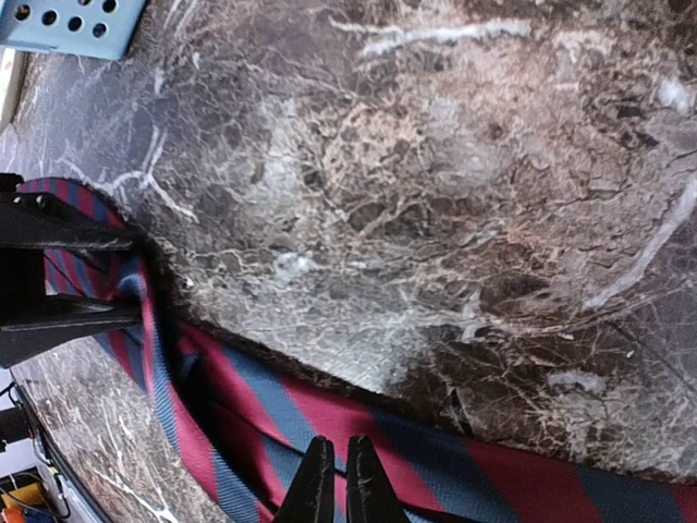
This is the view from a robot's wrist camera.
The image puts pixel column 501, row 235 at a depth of 8.3cm.
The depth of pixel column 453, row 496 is 8.6cm.
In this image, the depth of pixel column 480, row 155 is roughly 8.3cm.
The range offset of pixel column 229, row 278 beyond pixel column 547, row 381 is 5.4cm.
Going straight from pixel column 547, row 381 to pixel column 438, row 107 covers 7.4cm.
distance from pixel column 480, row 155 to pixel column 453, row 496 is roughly 9.1cm
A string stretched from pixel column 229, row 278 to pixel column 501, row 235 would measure 9.4cm.
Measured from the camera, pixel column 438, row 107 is 8.8cm away.
